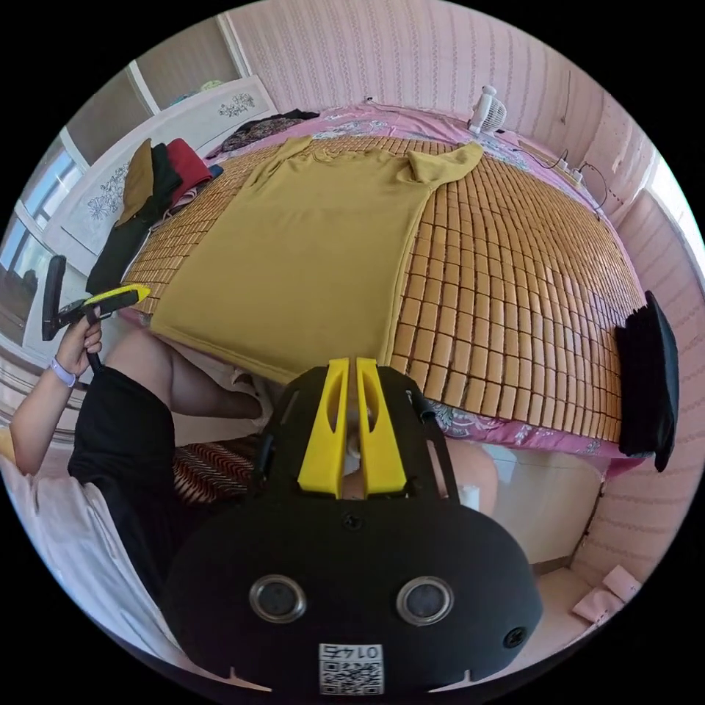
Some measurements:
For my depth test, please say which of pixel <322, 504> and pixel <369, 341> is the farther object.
pixel <369, 341>

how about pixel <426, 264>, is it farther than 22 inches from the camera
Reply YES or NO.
NO

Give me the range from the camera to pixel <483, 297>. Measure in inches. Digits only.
9.3

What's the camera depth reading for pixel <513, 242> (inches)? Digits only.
10.0

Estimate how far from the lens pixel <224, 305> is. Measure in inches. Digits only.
10.8

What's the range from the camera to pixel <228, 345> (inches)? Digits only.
10.2

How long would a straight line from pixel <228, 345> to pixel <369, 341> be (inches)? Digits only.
7.7

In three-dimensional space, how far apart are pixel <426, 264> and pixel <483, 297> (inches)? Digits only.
3.6

